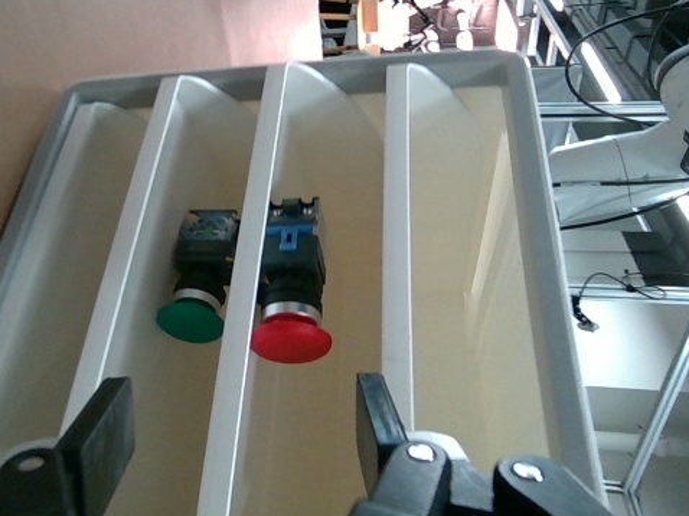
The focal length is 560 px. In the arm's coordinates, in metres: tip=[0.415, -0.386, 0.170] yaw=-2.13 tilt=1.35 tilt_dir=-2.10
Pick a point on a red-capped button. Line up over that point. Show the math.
Red-capped button: pixel (291, 336)
Spot straight below the gripper: left of the image
Offset right in the image ≈ 0.083 m
Offset up in the image ≈ -0.008 m
Image right, in the arm's axes = (cos(yaw), sin(yaw)) = (cos(-2.13), sin(-2.13)) = (-0.531, -0.848)
Image up, in the arm's axes = (-sin(yaw), cos(yaw)) = (0.848, -0.531)
Move = offset right × image right + offset up × image up = 0.083 × (-0.531, -0.848) + (-0.008) × (0.848, -0.531) = (-0.051, -0.066) m
Goal = tip + move = (0.415, -0.386) + (-0.051, -0.066) = (0.364, -0.452) m
Distance to move = √((-0.051)² + (-0.066)²) = 0.083 m
Already lined up (within 0.02 m)? 0.083 ≥ 0.02, so no
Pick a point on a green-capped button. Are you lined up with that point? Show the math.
Green-capped button: pixel (195, 322)
Spot straight below the gripper: left of the image
Offset right in the image ≈ 0.138 m
Offset up in the image ≈ -0.021 m
Image right, in the arm's axes = (cos(yaw), sin(yaw)) = (cos(-2.13), sin(-2.13)) = (-0.531, -0.848)
Image up, in the arm's axes = (-sin(yaw), cos(yaw)) = (0.848, -0.531)
Move = offset right × image right + offset up × image up = 0.138 × (-0.531, -0.848) + (-0.021) × (0.848, -0.531) = (-0.091, -0.106) m
Goal = tip + move = (0.415, -0.386) + (-0.091, -0.106) = (0.324, -0.492) m
Distance to move = √((-0.091)² + (-0.106)²) = 0.140 m
Lined up (within 0.02 m)? 0.140 ≥ 0.02, so no
